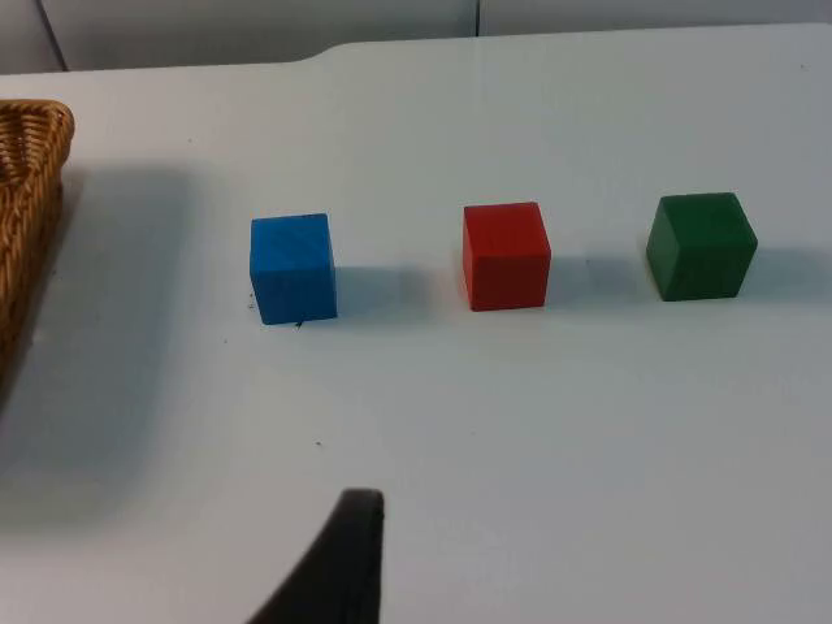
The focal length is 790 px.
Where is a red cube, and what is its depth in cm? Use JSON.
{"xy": [507, 254], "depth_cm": 47.2}
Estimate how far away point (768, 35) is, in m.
0.725
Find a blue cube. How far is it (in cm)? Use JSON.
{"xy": [290, 263], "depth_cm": 47.4}
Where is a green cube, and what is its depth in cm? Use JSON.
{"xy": [703, 241], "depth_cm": 47.4}
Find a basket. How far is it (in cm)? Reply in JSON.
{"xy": [35, 126], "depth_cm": 56.5}
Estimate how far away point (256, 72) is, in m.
0.706
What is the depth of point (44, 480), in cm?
43.7
